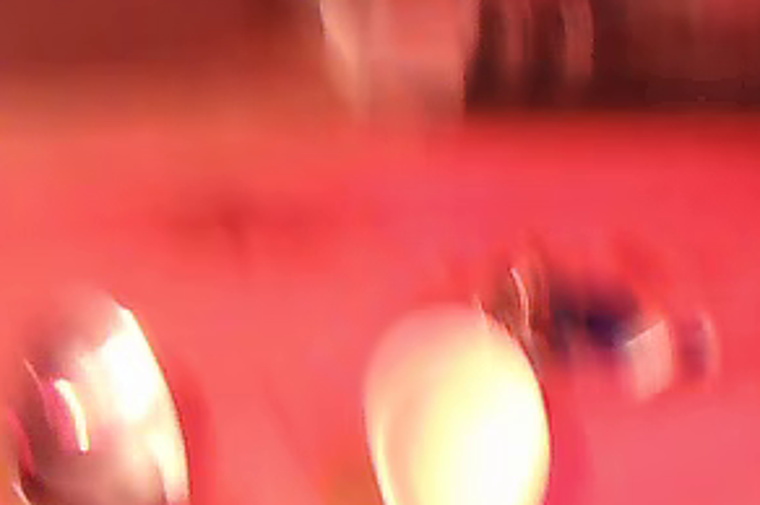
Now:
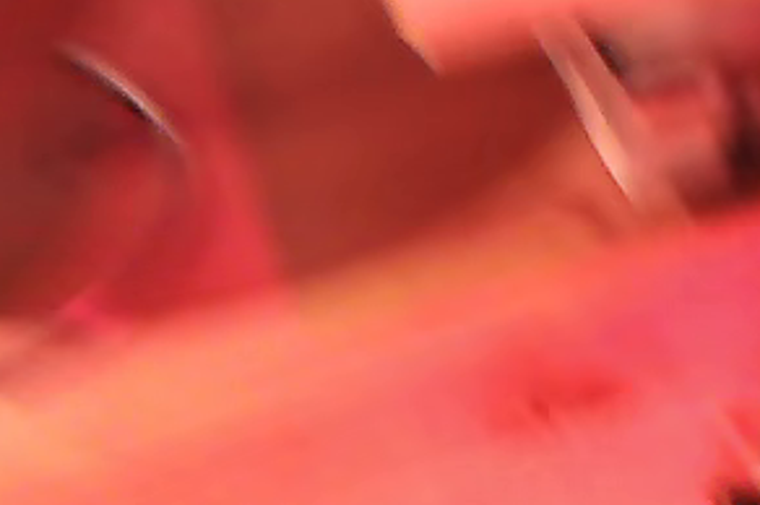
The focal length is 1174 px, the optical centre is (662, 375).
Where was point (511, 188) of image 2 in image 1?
[230, 55]
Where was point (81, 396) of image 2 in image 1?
out of view
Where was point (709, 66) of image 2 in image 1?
out of view
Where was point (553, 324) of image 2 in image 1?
[260, 165]
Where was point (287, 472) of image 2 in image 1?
out of view
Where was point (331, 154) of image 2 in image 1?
out of view
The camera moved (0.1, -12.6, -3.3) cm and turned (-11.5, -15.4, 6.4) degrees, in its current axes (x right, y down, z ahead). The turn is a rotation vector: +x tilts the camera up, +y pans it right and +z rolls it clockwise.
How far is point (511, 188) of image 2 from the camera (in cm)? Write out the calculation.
In image 1: (230, 55)
Lens distortion: small
Corrected for the turn = (230, 55) rotated by (11.5, 15.4, -6.4) degrees = (500, -151)
Shift in y = -151 - 188 = -339 px
Pixels from centre = -151 - 375 = -526 px
Depth = (focal length * move down - pixels from centre * move ahead) / shift = (1174 * (-12.6) - (-526) * (-3.3)) / (-339) = (-14792.4 - 1735.8) / (-339) = -16528.2 / (-339) = 48.8 cm
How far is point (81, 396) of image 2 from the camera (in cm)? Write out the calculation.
In image 1: out of view, so can't triangulate
Depth ≈ 42.0 cm
